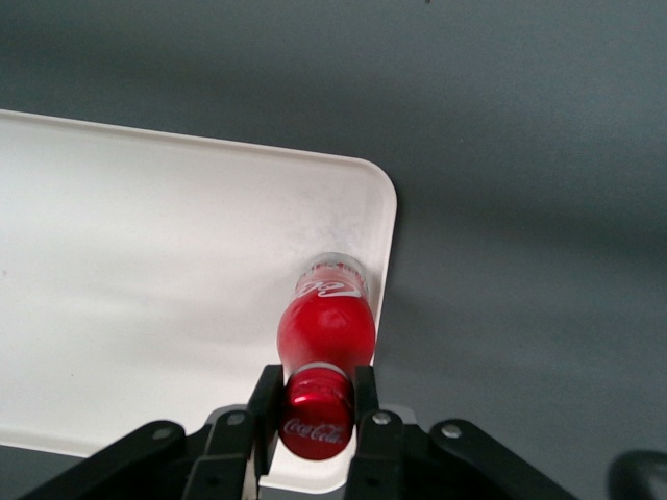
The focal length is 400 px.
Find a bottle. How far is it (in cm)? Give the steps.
Pixel: (327, 325)
Edges: (279, 356), (371, 356)
Size in pixels = 371 − 279 = 92 px
Physical size ≈ 4.2 cm
Depth = focal length × physical size ÷ size in pixels = 400 × 4.2 ÷ 92 = 18.3 cm
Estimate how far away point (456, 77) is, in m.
0.31
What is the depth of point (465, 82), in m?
0.31
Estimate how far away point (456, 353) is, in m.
0.32
